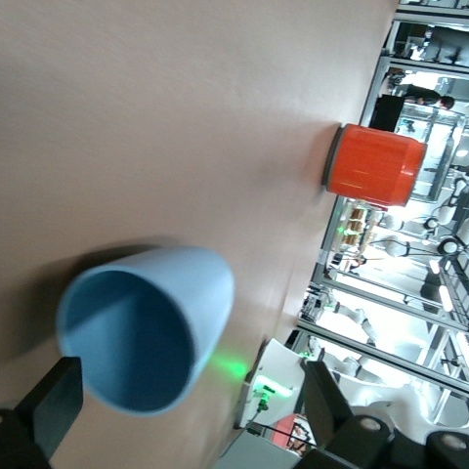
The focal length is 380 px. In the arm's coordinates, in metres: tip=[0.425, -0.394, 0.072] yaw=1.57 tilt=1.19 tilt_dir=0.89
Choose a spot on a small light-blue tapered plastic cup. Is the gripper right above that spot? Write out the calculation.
Small light-blue tapered plastic cup: pixel (142, 318)
Spot straight below the gripper: (65, 321)
Offset right in the image ≈ 0.043 m
Offset up in the image ≈ -0.043 m
Image right, in the arm's axes = (cos(yaw), sin(yaw)) = (cos(1.57), sin(1.57)) = (0.001, 1.000)
Image up, in the arm's axes = (-sin(yaw), cos(yaw)) = (-1.000, 0.001)
Move = offset right · image right + offset up · image up = 0.043 · (0.001, 1.000) + (-0.043) · (-1.000, 0.001) = (0.043, 0.043) m
New position = tip + move = (0.425, -0.394) + (0.043, 0.043) = (0.468, -0.351) m
Distance to move = √(0.043² + 0.043²) = 0.061 m
Lined up (within 0.02 m)? 0.061 ≥ 0.02, so no
